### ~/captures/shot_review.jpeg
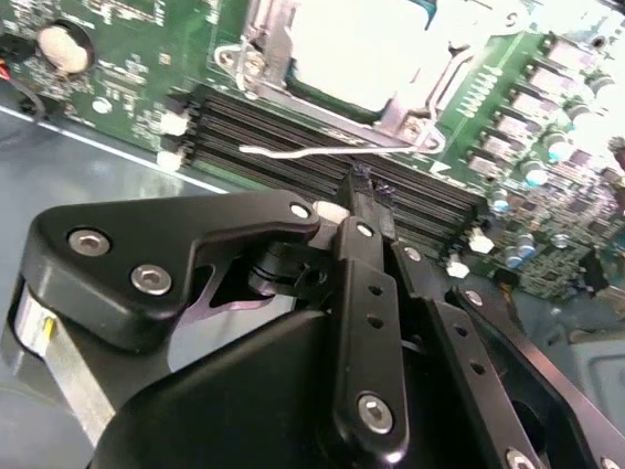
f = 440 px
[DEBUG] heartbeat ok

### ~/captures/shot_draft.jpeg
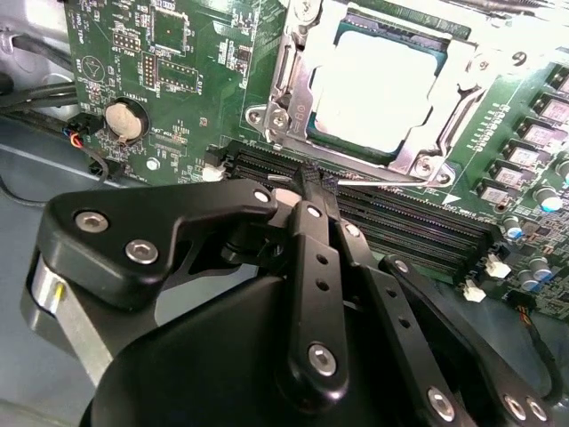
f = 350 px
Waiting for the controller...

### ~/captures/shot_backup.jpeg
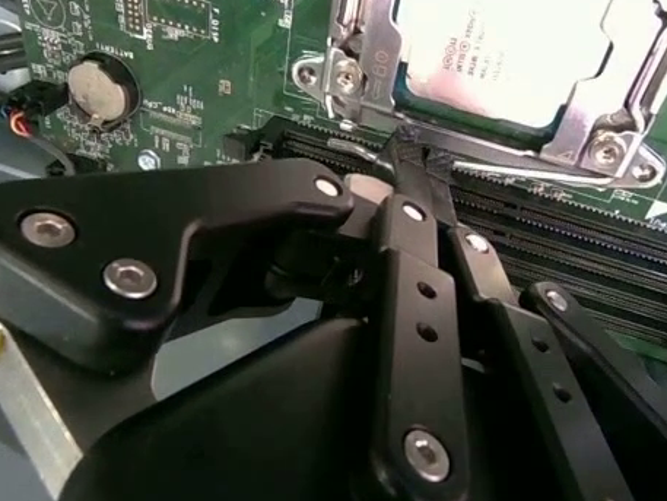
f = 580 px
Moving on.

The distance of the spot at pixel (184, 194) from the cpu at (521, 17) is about 3.4 inches.
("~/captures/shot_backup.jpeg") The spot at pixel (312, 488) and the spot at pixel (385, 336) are 0.9 inches apart.
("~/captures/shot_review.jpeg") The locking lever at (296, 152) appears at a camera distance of 8.0 inches.
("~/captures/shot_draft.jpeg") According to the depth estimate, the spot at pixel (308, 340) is 2.5 inches from the camera.
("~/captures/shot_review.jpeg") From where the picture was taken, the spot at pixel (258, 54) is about 6.7 inches away.
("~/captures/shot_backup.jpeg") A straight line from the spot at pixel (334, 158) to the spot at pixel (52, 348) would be 4.4 inches long.
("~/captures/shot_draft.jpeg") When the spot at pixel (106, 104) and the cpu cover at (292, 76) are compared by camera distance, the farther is the spot at pixel (106, 104).
